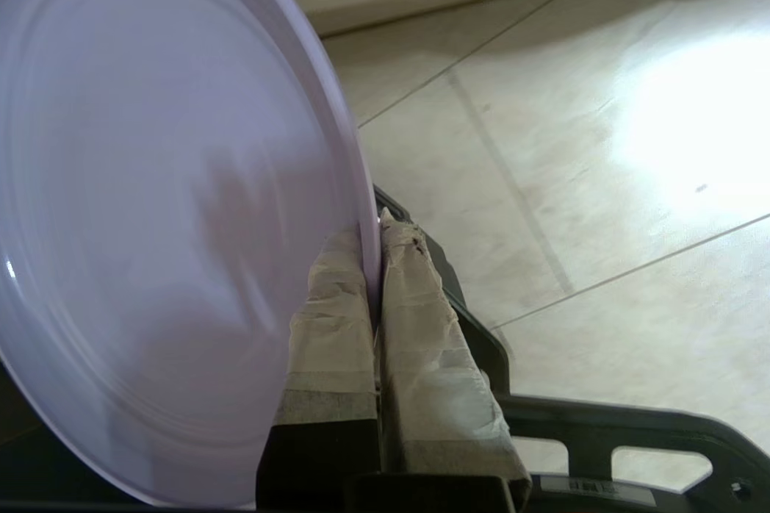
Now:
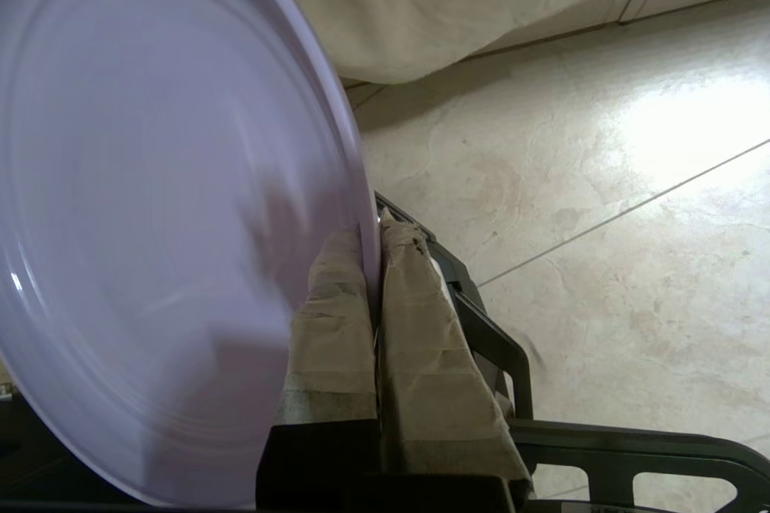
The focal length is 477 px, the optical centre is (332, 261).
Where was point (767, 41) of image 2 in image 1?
out of view
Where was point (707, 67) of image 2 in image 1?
out of view
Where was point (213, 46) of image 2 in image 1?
out of view
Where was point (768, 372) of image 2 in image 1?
out of view
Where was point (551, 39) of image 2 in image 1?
out of view
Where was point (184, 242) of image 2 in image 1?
out of view
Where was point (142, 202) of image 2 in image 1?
out of view
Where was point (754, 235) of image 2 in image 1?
out of view
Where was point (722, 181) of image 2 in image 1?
out of view
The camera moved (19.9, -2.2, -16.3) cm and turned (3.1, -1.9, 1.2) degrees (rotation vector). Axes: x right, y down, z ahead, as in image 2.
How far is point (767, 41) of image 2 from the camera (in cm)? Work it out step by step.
Same point in image 1: out of view, so can't triangulate
Depth ≈ 53.2 cm
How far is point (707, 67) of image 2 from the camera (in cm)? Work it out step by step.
Same point in image 1: out of view, so can't triangulate
Depth ≈ 55.5 cm
